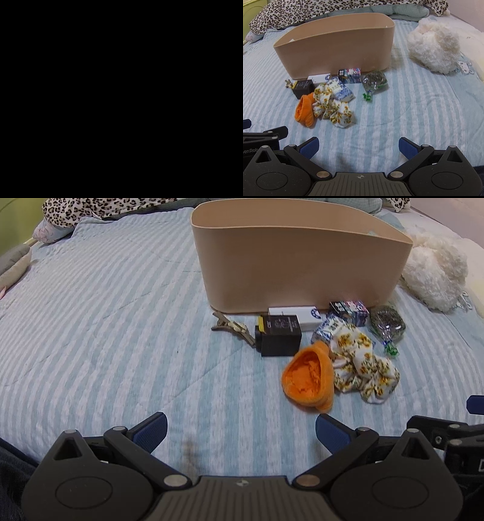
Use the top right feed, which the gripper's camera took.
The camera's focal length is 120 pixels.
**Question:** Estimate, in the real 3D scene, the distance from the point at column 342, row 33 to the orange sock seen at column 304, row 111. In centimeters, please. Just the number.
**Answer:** 16.1

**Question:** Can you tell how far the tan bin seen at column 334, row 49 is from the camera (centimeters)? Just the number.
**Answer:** 23.8

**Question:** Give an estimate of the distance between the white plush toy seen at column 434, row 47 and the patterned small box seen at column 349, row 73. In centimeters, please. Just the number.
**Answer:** 23.4

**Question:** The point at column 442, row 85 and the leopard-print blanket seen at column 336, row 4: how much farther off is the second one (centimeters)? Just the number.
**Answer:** 34.9

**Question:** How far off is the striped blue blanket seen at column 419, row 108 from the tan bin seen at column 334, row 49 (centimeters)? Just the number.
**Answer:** 21.1

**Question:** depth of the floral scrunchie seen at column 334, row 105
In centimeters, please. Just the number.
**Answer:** 20.3

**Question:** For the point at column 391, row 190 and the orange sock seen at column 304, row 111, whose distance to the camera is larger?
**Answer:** orange sock seen at column 304, row 111

